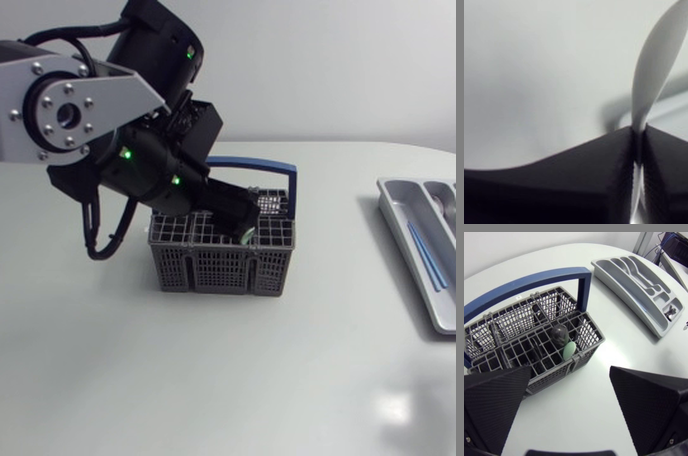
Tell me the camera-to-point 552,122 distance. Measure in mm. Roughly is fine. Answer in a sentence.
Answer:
The distance between the lens and point 552,122 is 234 millimetres.
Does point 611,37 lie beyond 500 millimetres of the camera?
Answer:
nope
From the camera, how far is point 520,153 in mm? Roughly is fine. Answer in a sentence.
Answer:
Point 520,153 sits 225 millimetres from the camera.
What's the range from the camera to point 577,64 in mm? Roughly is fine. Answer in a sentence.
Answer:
Point 577,64 appears at a camera distance of 245 millimetres.
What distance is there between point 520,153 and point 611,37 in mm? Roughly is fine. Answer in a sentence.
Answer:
Going straight from point 520,153 to point 611,37 covers 136 millimetres.
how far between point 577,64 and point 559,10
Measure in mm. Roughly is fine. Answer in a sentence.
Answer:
The vector from point 577,64 to point 559,10 has a length of 57 millimetres.
